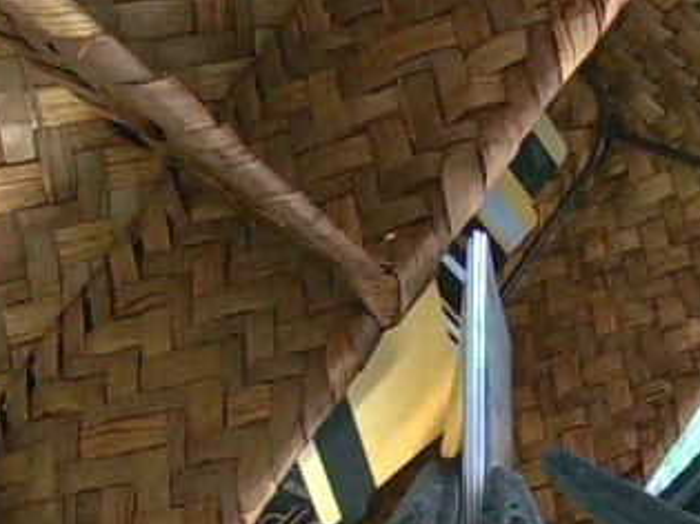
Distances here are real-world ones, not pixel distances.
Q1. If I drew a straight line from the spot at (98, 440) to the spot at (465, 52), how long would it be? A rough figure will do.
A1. 98 mm.

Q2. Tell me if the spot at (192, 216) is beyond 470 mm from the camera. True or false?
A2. False.

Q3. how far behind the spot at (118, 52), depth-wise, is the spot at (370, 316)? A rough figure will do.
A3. 38 mm.

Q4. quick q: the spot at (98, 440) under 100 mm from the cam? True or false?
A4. False.

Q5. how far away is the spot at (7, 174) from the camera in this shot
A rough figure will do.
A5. 196 mm.

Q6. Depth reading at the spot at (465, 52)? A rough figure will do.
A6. 179 mm.

